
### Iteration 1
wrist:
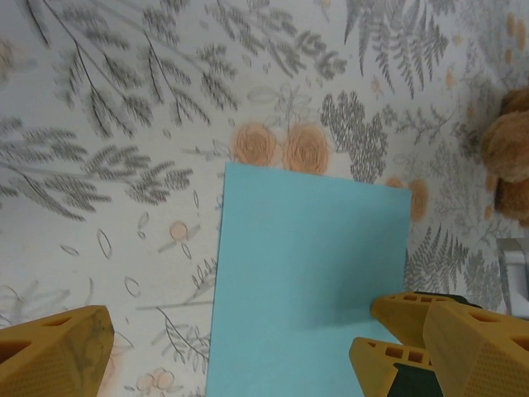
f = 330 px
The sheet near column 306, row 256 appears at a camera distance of 22.1 centimeters.
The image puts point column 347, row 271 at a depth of 24.8 centimeters.
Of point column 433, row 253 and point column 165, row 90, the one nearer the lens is point column 165, row 90.

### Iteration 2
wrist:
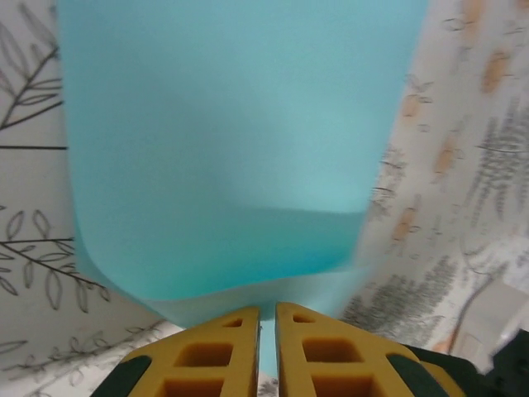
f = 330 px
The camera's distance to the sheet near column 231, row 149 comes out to 8.3 centimeters.
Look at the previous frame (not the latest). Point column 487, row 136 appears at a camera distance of 33.1 centimeters.
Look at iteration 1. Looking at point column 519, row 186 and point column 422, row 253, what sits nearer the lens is point column 422, row 253.
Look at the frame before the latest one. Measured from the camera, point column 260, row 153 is 19.2 centimeters away.
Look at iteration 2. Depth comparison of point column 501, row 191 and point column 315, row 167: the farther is point column 501, row 191.
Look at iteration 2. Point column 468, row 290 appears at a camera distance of 24.1 centimeters.
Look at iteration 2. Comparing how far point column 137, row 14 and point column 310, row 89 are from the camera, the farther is point column 310, row 89.
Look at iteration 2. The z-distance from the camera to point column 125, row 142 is 6.9 centimeters.
